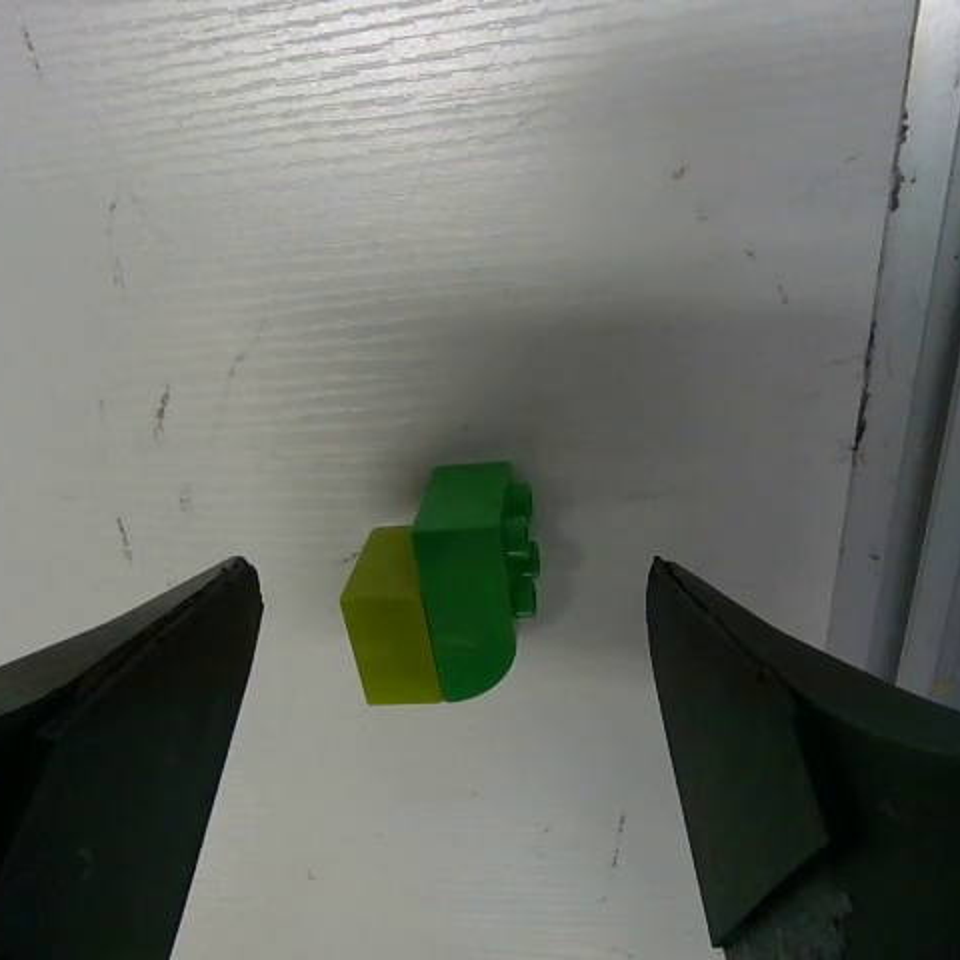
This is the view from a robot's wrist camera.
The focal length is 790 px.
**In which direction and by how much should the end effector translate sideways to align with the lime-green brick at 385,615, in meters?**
Left 0.016 meters

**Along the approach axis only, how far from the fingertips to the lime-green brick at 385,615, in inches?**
0.3 inches

